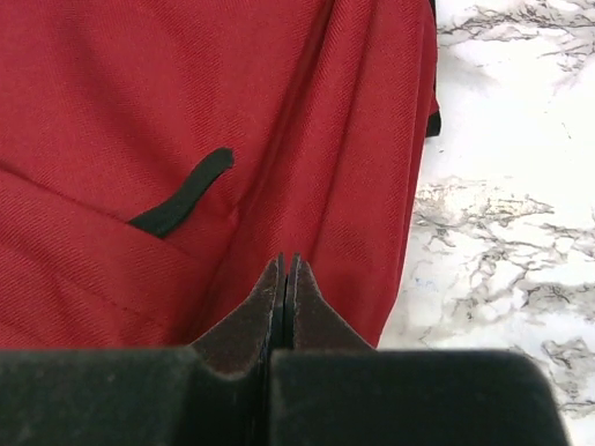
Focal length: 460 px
Query: how far past pixel (110, 120) is pixel (450, 82), depth-wise
I need it in millimeters.
Result: 79 mm
Query: how far past pixel (198, 290) is pixel (579, 119), depth-wise
I need it in millimeters.
Result: 63 mm
Query: Estimate the camera's range to pixel (164, 21). I need it in millimeters.
Result: 198 mm
Query: Work out how far pixel (170, 9) is from the camera's viewpoint. I need it in millimeters.
Result: 198 mm
Query: Estimate how far from the lens pixel (346, 295) is. I need it in millimeters.
Result: 184 mm
